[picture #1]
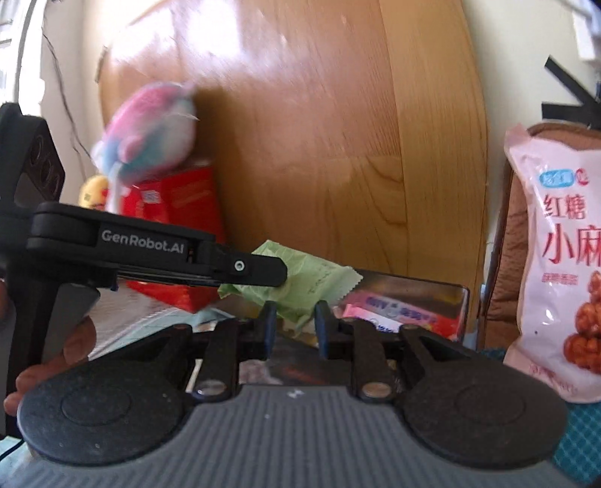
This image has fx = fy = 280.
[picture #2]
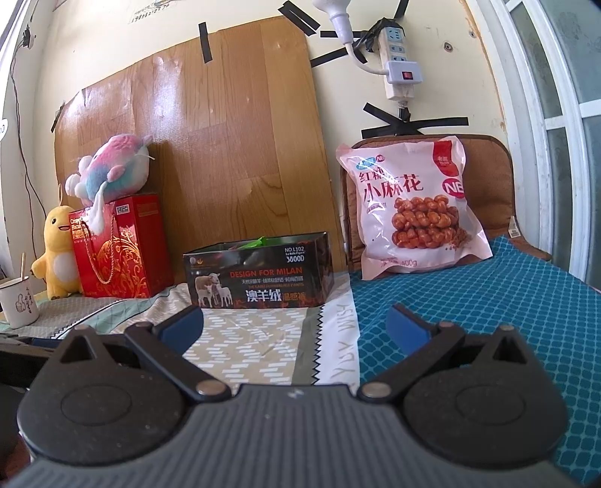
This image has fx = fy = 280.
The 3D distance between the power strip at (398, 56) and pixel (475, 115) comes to 20.2 cm.
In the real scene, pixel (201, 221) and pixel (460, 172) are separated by 49.4 cm, point to point.
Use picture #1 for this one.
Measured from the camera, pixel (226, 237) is 43.1 cm away.
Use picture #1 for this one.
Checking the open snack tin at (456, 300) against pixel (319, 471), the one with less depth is pixel (319, 471).
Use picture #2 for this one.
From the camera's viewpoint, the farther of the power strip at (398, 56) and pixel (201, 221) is pixel (201, 221).
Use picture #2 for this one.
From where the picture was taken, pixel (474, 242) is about 36.7 cm away.
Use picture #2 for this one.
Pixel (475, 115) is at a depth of 44.4 cm.
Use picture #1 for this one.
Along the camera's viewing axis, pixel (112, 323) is 34.0 cm out.
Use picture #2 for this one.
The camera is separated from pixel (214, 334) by 29.5 cm.
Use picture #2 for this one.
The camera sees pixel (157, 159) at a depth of 53.4 cm.
